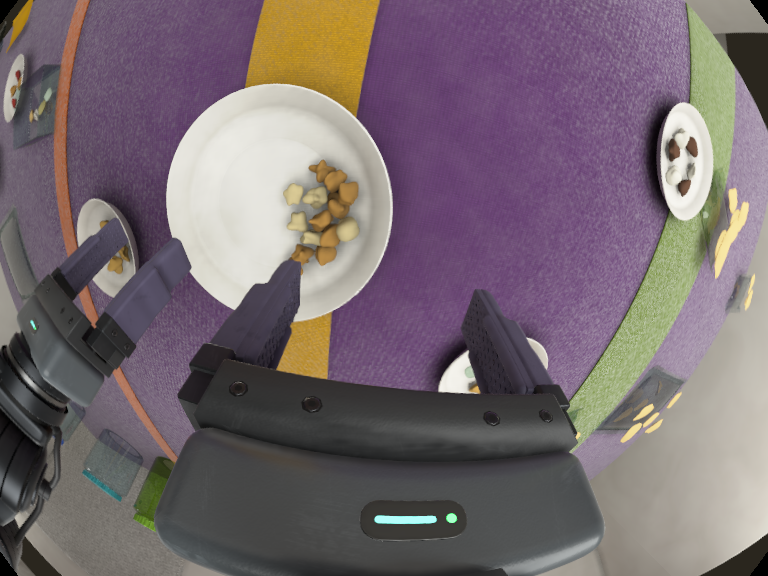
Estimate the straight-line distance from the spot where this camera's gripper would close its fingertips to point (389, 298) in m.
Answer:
0.201

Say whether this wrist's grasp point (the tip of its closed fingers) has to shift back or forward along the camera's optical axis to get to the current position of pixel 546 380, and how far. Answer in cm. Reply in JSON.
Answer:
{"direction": "back", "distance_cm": 6.5}

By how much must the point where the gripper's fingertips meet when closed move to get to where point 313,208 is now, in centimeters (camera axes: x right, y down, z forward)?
(-7.8, -9.2, 13.8)

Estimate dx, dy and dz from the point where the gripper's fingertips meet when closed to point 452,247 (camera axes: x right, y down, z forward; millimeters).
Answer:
(79, -53, 167)

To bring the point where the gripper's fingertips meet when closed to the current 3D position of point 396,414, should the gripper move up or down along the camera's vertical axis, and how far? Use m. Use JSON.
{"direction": "down", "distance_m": 0.024}

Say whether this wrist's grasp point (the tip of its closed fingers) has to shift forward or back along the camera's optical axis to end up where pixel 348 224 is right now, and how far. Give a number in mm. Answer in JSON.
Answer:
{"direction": "forward", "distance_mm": 126}

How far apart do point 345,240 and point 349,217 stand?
0.025 metres

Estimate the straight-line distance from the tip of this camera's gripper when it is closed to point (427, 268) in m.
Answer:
0.190

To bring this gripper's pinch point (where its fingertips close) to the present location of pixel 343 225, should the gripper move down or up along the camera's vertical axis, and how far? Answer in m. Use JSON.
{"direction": "up", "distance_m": 0.069}

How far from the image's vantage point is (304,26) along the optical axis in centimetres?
19.4

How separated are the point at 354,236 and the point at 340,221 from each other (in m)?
0.023

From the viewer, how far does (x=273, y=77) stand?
0.726ft

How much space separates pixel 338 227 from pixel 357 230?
0.066ft

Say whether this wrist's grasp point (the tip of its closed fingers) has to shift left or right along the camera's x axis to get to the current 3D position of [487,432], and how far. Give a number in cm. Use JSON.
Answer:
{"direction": "right", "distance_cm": 2.3}

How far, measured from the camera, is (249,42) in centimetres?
20.0

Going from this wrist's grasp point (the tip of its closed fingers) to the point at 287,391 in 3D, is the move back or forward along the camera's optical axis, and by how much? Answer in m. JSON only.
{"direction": "back", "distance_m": 0.095}

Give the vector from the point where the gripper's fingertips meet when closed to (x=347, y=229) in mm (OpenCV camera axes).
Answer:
(-38, -64, 126)

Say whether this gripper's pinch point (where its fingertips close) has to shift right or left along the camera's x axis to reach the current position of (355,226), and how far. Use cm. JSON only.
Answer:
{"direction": "left", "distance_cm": 3.0}

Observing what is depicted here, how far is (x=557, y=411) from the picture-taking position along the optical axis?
0.064 meters

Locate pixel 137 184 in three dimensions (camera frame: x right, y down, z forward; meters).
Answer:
(-0.348, -0.146, 0.268)
